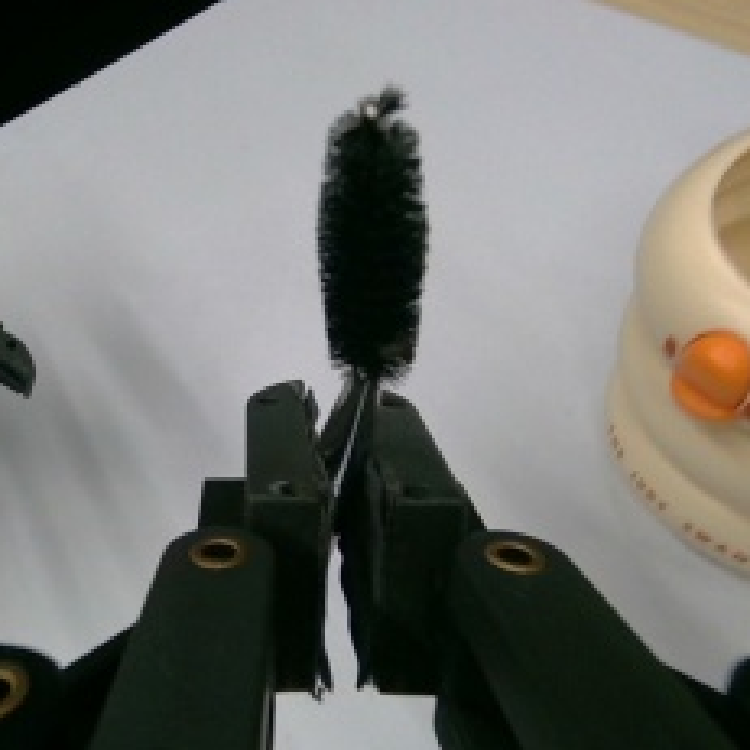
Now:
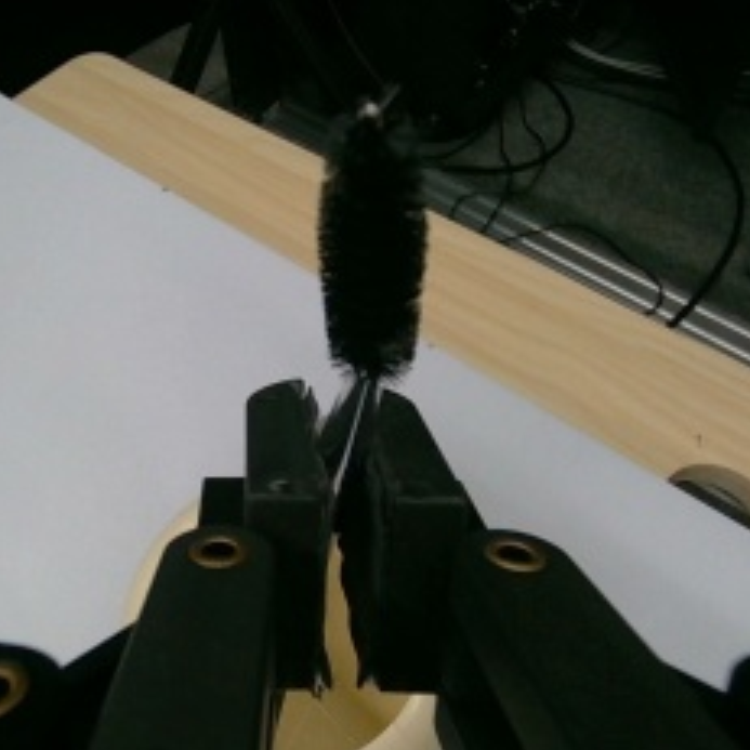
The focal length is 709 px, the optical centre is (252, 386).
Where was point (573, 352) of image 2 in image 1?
out of view
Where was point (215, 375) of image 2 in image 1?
[636, 153]
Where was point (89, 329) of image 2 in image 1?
[479, 114]
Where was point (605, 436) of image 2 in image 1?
out of view
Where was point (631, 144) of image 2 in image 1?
out of view
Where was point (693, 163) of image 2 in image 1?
out of view
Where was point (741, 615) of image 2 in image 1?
out of view
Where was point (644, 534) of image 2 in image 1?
out of view
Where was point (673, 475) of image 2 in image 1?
out of view
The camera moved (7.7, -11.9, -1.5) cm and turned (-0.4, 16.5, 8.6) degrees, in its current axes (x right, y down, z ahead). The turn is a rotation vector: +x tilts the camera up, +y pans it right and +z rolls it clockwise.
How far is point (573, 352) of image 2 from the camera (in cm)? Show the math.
Match in image 1: out of view, so can't triangulate
Estimated depth ≈ 37.2 cm
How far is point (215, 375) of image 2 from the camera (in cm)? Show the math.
Match in image 1: (636, 153)
Lens distortion: small
Corrected for the turn = (636, 153) rotated by (0.4, -16.5, -8.6) degrees = (369, 135)
Shift in y = 135 - 375 = -240 px
Pixels from centre = 135 - 386 = -251 px
Depth = (focal length * move down - pixels from centre * move ahead) / shift = (709 * (-11.9) - (-251) * (-1.5)) / (-240) = (-8437.1 - 376.5) / (-240) = -8813.6 / (-240) = 36.7 cm
